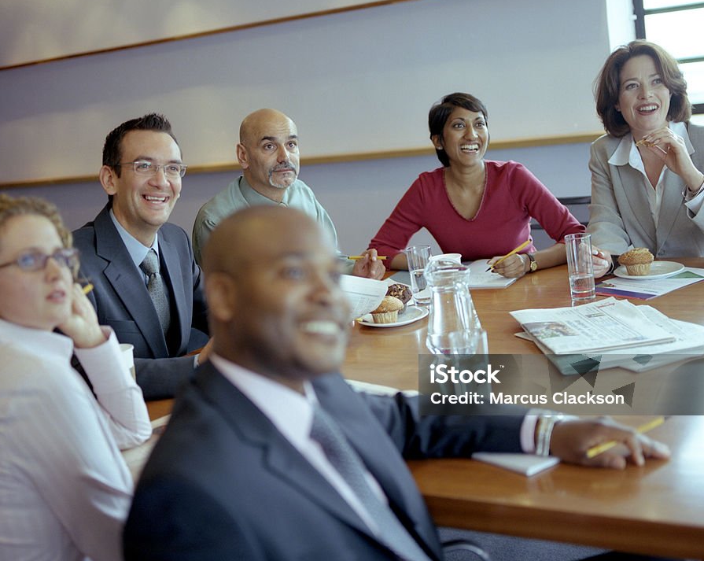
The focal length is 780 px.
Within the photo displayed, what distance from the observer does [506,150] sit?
4355mm

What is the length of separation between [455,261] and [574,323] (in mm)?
746

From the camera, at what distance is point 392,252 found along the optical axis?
3.10 meters

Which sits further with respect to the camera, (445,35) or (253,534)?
(445,35)

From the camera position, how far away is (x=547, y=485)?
115 cm

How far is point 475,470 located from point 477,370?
1.24 feet

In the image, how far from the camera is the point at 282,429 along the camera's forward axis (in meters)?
1.00

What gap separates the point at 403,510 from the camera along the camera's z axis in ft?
3.65

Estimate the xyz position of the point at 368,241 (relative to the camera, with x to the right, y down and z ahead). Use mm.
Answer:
(102, -244, 4849)

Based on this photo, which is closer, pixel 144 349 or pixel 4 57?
pixel 144 349

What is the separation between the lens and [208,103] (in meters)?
5.06

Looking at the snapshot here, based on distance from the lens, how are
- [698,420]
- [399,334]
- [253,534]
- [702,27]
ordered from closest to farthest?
1. [253,534]
2. [698,420]
3. [399,334]
4. [702,27]

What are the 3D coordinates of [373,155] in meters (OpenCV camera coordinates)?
(0.13, -0.74, 4.64)

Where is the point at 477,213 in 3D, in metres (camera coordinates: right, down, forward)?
(0.49, -0.26, 3.07)

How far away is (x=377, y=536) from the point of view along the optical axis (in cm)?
101

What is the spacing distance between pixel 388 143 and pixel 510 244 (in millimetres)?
1783

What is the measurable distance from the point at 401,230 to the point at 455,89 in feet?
4.94

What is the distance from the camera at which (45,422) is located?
1144 millimetres

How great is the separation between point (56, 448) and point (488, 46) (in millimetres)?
3635

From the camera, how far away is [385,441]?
1168 mm

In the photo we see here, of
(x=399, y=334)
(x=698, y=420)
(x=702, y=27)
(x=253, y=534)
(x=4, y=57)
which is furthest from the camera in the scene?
(x=4, y=57)

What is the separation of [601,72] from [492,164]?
548 millimetres

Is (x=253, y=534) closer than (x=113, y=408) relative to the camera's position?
Yes
